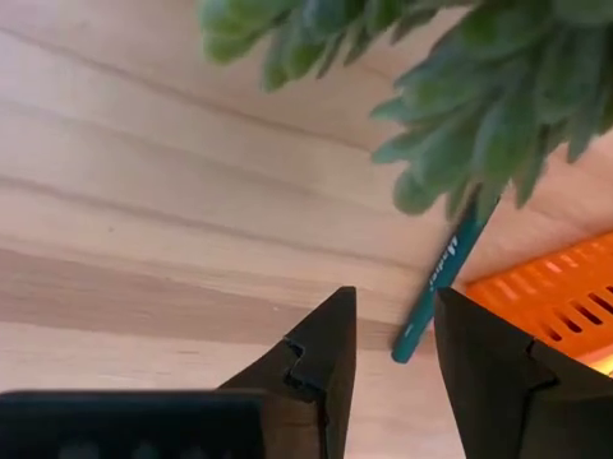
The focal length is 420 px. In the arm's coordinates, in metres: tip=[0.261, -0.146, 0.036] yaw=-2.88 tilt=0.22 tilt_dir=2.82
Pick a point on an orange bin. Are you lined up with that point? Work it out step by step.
Orange bin: at (603, 295)
Where the gripper would land: (368, 228)
Error right in the picture ≈ 0.075 m
Error up in the picture ≈ -0.017 m
Picture right, in the arm's axes = (cos(yaw), sin(yaw)) = (cos(-2.88), sin(-2.88)) = (-0.966, -0.259)
Picture up, in the arm's axes = (-sin(yaw), cos(yaw)) = (0.259, -0.966)
Move = error right · picture right + error up · picture up = 0.075 · (-0.966, -0.259) + (-0.017) · (0.259, -0.966) = (-0.077, -0.003) m
New position = tip + move = (0.261, -0.146) + (-0.077, -0.003) = (0.184, -0.149) m
Length of the move = √((-0.077)² + (-0.003)²) = 0.077 m
Lined up (within 0.02 m)? 0.077 ≥ 0.02, so no
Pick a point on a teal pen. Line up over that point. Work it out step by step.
Teal pen: at (470, 227)
Where the gripper would land: (368, 228)
Error right in the picture ≈ 0.038 m
Error up in the picture ≈ -0.003 m
Picture right, in the arm's axes = (cos(yaw), sin(yaw)) = (cos(-2.88), sin(-2.88)) = (-0.966, -0.259)
Picture up, in the arm's axes = (-sin(yaw), cos(yaw)) = (0.259, -0.966)
Move = error right · picture right + error up · picture up = 0.038 · (-0.966, -0.259) + (-0.003) · (0.259, -0.966) = (-0.037, -0.007) m
New position = tip + move = (0.261, -0.146) + (-0.037, -0.007) = (0.224, -0.153) m
Length of the move = √((-0.037)² + (-0.007)²) = 0.038 m
Lined up before the move (within 0.02 m)? 0.038 ≥ 0.02, so no
